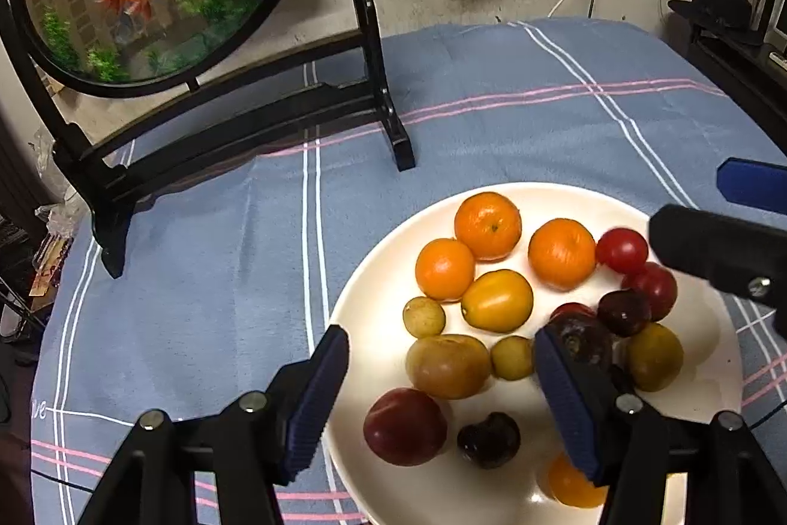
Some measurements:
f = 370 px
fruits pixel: 497,299
